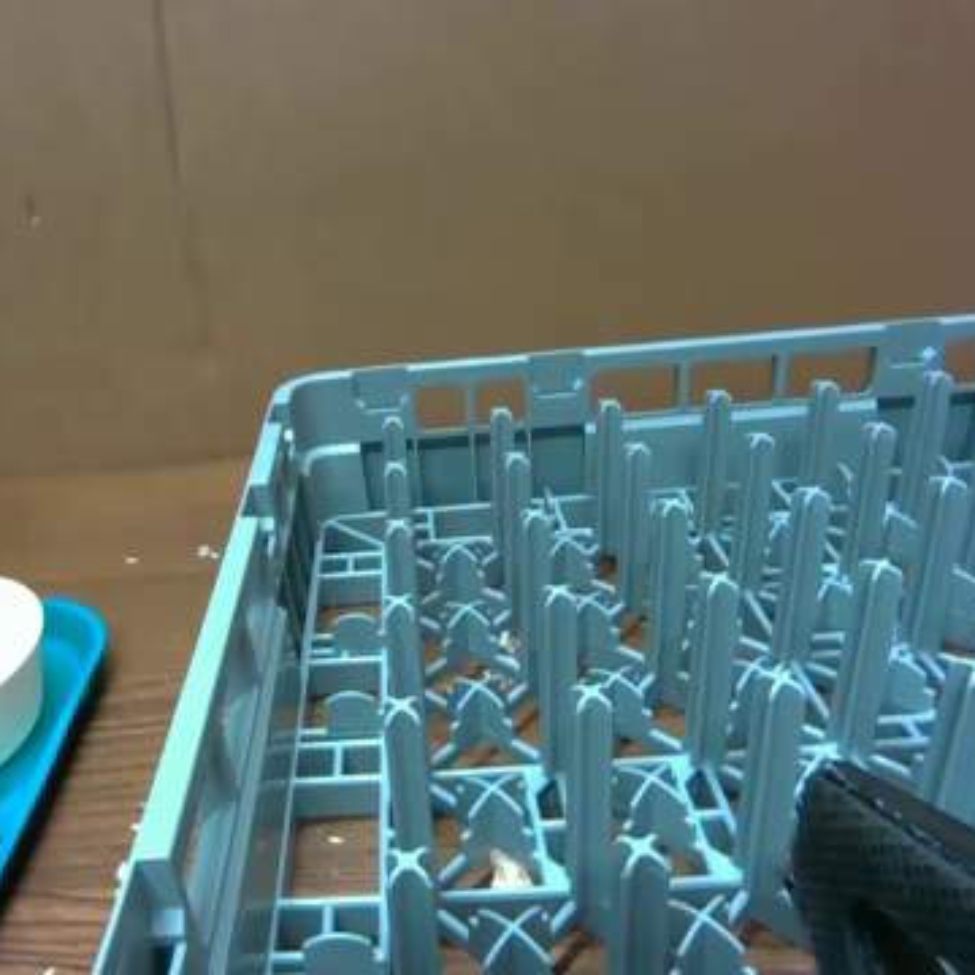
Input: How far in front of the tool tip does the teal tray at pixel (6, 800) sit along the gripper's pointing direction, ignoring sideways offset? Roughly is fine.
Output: ~8 inches
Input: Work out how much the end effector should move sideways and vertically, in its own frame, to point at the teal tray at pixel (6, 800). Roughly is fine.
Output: Left 6 inches, down 7 inches
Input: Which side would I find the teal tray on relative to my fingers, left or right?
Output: Left
